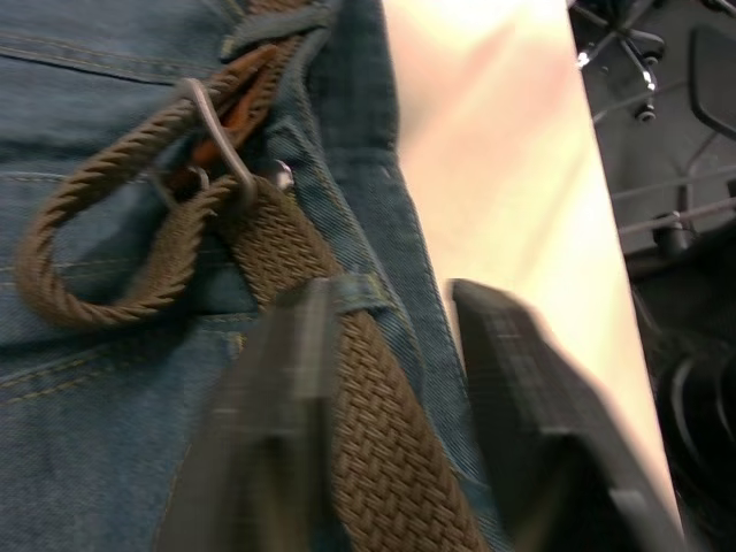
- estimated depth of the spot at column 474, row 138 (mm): 233
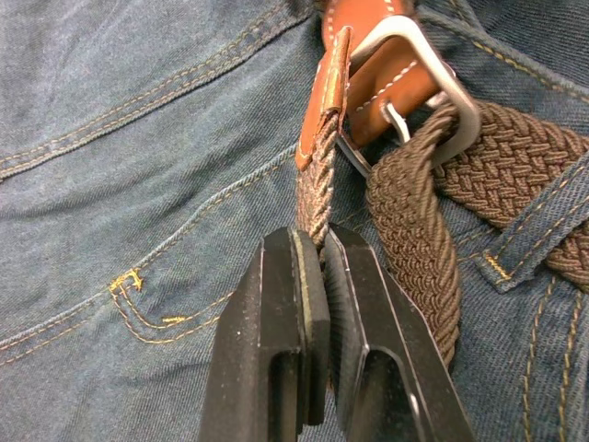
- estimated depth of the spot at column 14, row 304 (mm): 157
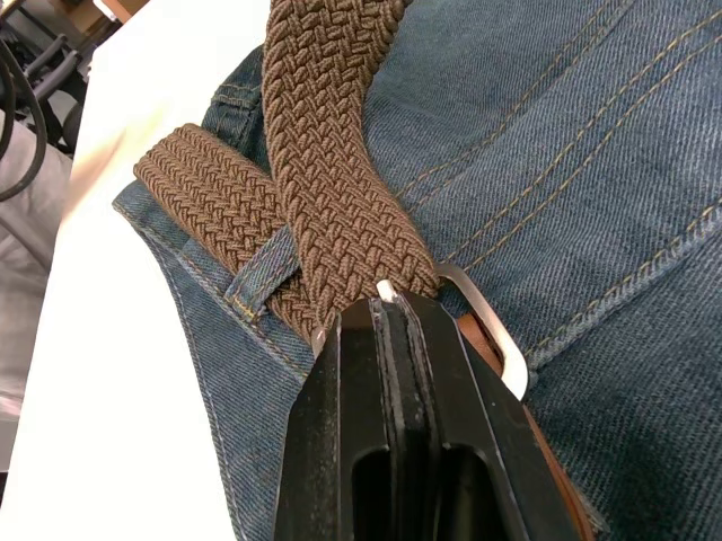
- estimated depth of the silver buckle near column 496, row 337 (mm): 91
